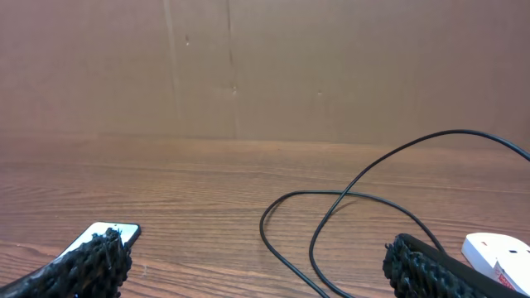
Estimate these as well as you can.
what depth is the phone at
around 36 centimeters
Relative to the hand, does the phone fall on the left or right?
left
